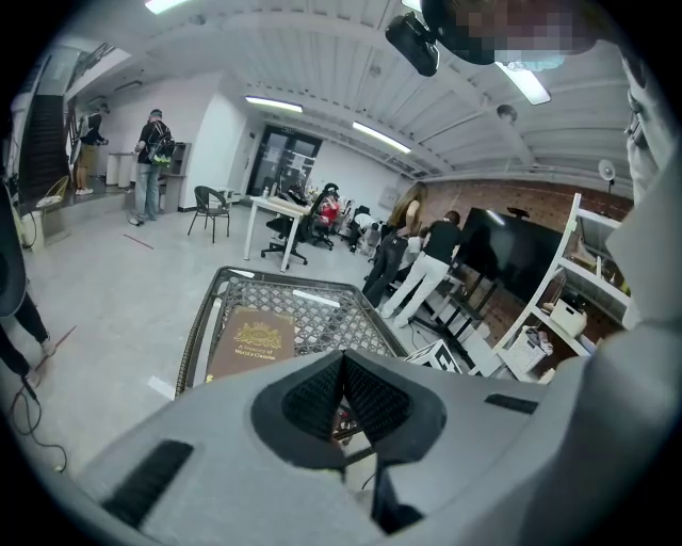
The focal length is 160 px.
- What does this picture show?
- A fisheye view from a gripper shows a brown book on a dark lattice surface, in a bright workspace where several people stand or sit among tables, chairs and a large screen.
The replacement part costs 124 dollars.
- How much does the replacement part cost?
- 124 dollars
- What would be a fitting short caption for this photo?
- Gripper's view of a busy workspace
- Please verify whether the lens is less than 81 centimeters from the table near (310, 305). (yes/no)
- yes
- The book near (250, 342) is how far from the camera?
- Approximately 28 centimeters.
